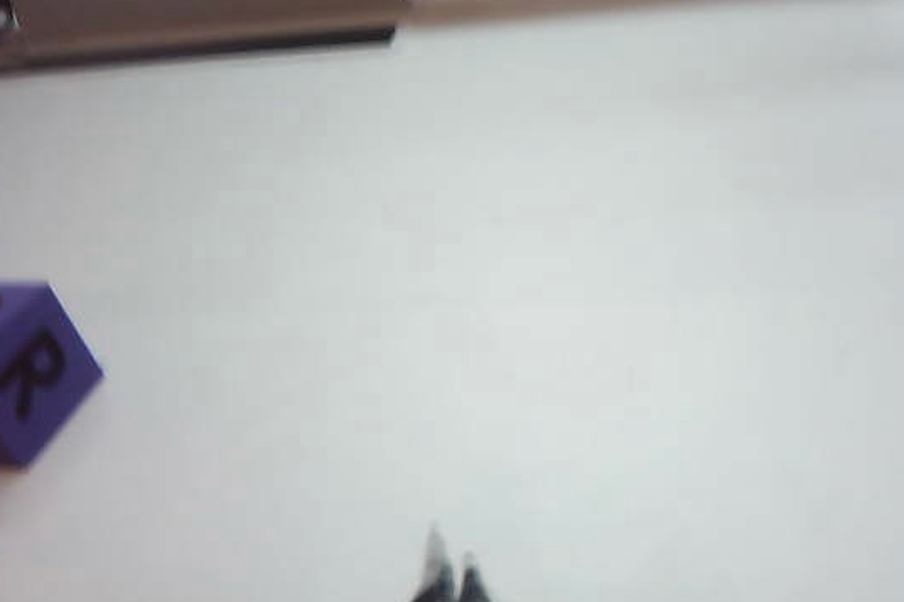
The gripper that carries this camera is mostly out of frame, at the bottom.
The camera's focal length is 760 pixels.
How far to the left or right of where the gripper is pointing is the purple block, in meters? Just the number. Positive means right.
-0.174

Would the gripper still be short of the purple block after advancing 0.27 meters in the direction it points? (Y/N)
N

